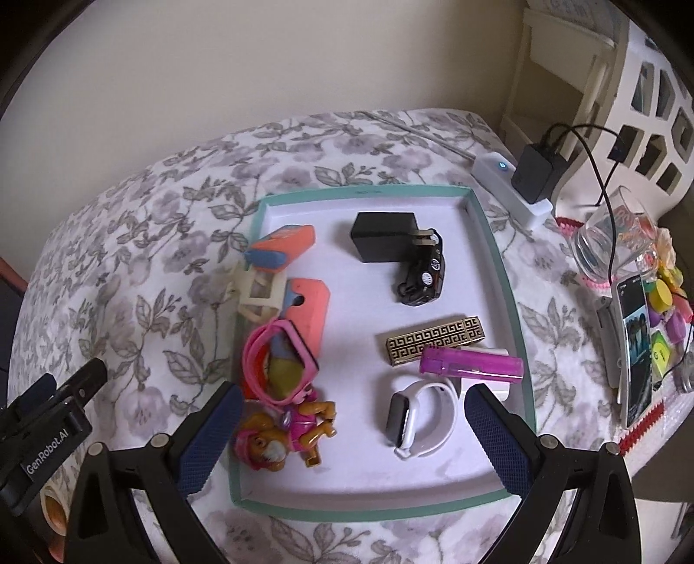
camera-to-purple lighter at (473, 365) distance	17 cm
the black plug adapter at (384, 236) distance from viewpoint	21 cm
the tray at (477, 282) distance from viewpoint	23 cm
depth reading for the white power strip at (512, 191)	25 cm
